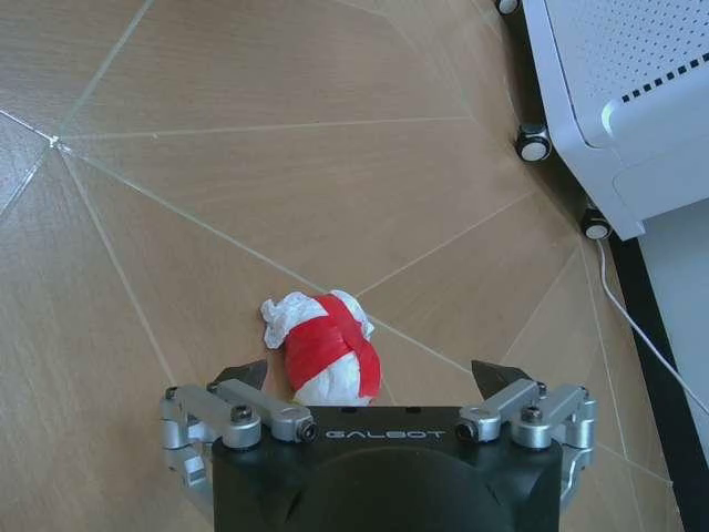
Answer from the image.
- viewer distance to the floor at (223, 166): 281 mm
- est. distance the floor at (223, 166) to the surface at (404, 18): 430 mm
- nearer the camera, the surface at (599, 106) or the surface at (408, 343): the surface at (408, 343)
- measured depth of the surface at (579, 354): 646 mm
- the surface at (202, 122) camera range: 280 mm
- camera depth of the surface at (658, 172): 712 mm
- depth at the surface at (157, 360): 213 mm
